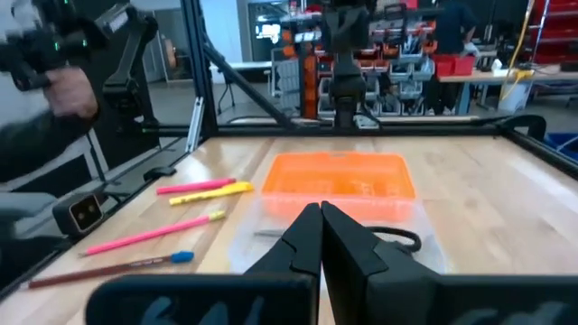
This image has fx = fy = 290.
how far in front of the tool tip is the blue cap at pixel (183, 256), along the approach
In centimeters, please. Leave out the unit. 18.7
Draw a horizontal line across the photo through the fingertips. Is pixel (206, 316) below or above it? below
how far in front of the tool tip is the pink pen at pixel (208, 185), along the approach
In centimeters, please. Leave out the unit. 37.5
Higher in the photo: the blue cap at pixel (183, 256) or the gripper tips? the gripper tips
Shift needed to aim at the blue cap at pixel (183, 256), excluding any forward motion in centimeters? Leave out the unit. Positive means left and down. +13.7, +16.8
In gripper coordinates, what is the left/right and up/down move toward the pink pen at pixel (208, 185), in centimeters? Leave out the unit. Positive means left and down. +15.7, +16.2
